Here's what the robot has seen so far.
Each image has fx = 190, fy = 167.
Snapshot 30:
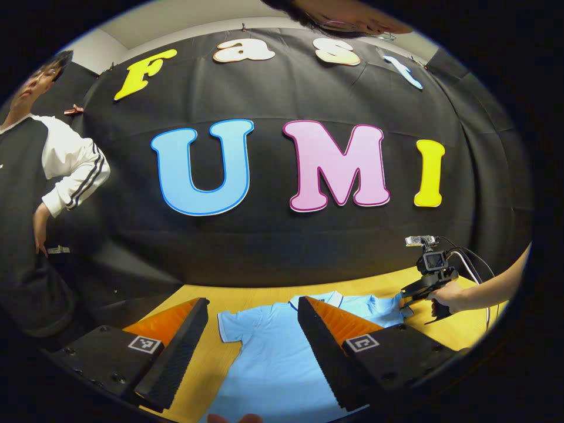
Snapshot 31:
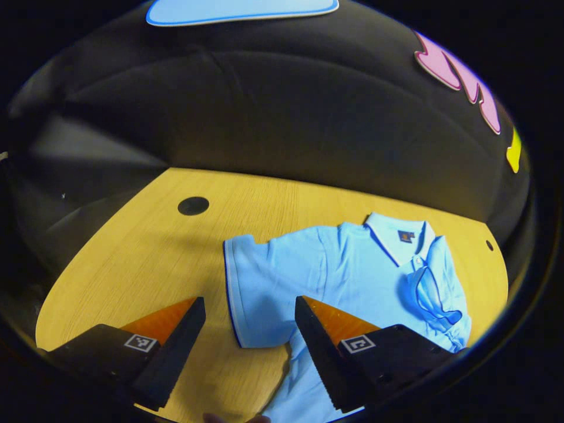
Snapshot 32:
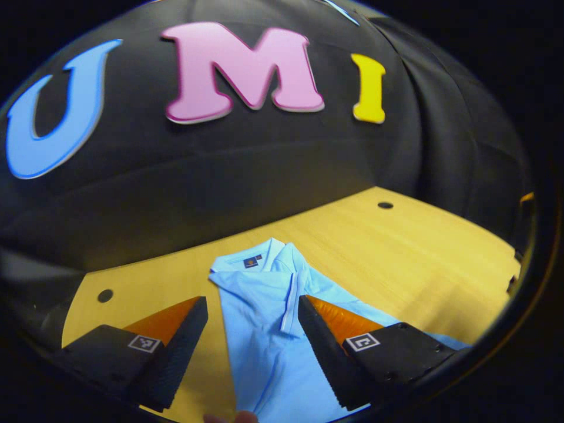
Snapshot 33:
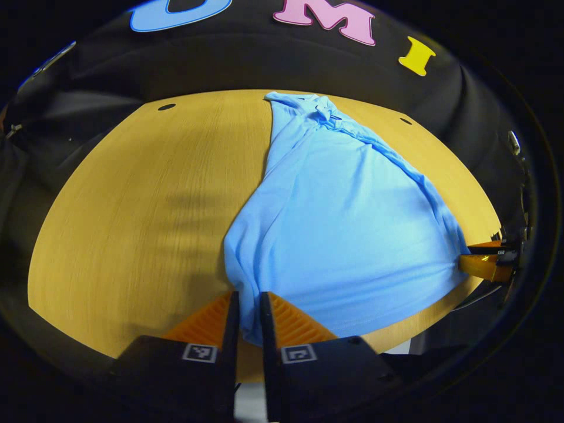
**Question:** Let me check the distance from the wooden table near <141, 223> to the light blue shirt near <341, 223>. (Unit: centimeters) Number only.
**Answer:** 21.2

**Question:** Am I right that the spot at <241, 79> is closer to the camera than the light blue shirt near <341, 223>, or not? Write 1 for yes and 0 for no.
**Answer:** 0

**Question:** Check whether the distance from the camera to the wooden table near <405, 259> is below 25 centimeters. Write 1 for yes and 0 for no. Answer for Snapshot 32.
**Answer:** 0

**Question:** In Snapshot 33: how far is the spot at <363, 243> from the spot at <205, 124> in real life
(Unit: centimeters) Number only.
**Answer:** 34.9

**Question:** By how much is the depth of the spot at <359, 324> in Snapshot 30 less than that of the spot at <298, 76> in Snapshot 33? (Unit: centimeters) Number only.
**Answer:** 39.0

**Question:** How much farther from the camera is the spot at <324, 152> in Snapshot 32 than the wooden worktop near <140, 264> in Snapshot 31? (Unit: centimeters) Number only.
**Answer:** 29.5

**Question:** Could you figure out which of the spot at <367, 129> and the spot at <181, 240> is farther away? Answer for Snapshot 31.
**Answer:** spot at <367, 129>

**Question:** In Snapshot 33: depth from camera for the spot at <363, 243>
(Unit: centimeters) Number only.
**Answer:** 17.9

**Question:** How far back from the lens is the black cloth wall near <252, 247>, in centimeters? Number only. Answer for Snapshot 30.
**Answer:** 59.1

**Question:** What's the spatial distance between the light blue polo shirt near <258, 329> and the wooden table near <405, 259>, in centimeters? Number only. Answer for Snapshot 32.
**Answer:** 31.9

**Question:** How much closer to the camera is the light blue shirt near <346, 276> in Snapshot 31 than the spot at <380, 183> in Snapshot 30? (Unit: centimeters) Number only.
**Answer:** 34.9

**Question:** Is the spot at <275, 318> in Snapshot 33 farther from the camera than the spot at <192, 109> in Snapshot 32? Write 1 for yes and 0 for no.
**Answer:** 0

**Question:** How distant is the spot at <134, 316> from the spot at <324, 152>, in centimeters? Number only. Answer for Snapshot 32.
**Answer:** 60.7

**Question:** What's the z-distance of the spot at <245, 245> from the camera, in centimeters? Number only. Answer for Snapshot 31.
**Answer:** 23.7

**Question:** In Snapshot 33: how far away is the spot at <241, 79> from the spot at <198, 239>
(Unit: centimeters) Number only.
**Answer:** 60.2

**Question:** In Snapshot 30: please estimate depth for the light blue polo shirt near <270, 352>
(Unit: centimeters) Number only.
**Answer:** 30.2

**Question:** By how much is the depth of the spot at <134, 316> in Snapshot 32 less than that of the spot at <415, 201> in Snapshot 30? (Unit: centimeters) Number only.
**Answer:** 37.8

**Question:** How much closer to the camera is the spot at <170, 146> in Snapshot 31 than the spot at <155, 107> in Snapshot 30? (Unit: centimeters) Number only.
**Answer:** 12.8

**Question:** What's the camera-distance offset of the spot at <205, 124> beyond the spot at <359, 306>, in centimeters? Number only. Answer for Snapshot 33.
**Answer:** 17.5

